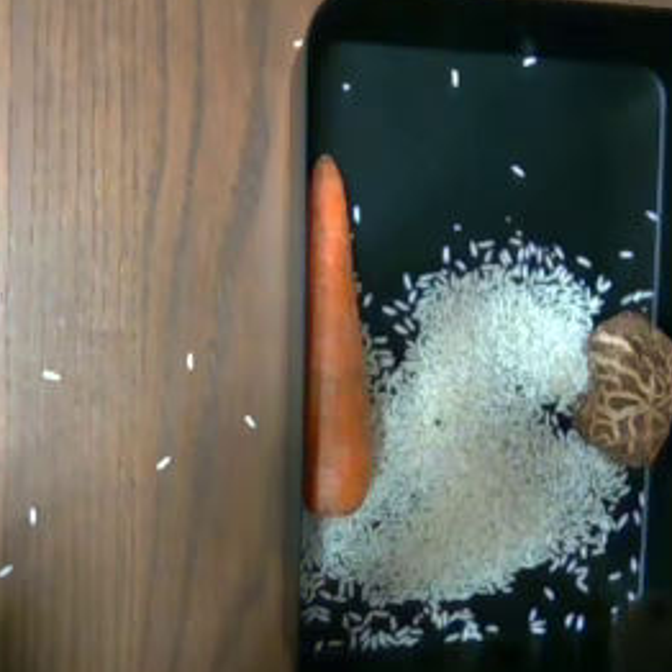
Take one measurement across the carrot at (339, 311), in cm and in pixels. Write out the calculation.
True span ~ 12.8 cm
Edges: (339, 173), (339, 514)
Span in the image = 514 - 173 = 341 px
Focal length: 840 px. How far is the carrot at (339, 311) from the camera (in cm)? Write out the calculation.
Distance = focal length * true span / span in the image = 840 * 12.8 / 341 = 31.5 cm
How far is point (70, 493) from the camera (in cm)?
31.9
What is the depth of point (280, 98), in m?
0.322
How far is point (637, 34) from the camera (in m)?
0.326
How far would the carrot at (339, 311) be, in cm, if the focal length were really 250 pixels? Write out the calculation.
Distance = focal length * true span / span in the image = 250 * 12.8 / 341 = 9.4 cm
